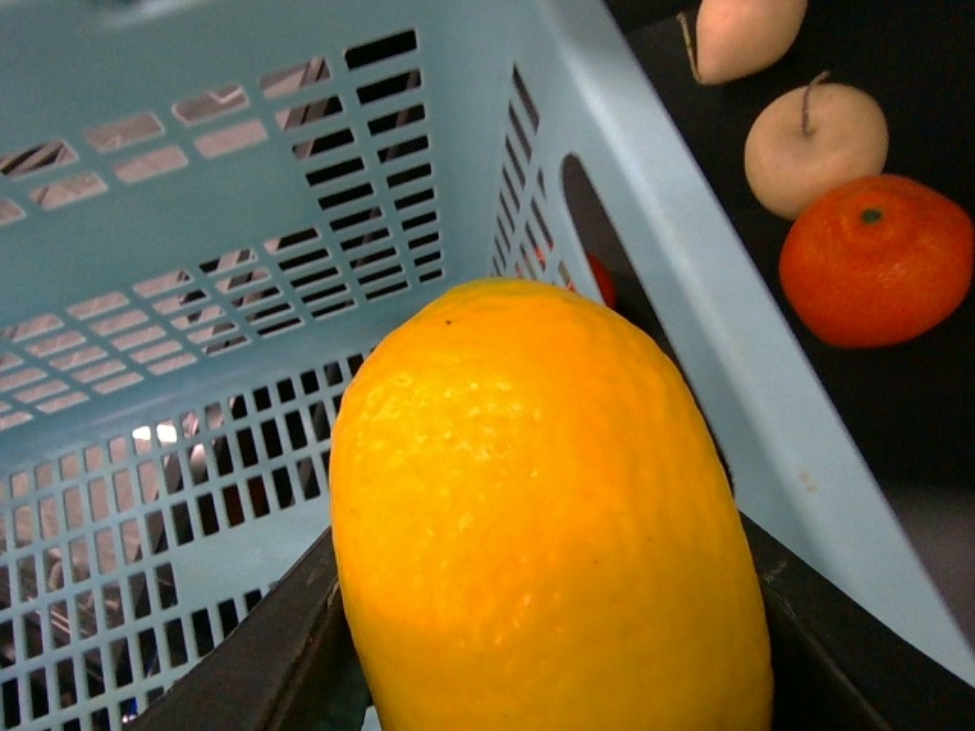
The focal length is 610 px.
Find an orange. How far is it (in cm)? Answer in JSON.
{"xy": [546, 571], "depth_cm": 6.1}
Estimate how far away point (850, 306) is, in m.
0.338
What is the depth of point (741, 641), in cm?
6.5
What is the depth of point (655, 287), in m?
0.147
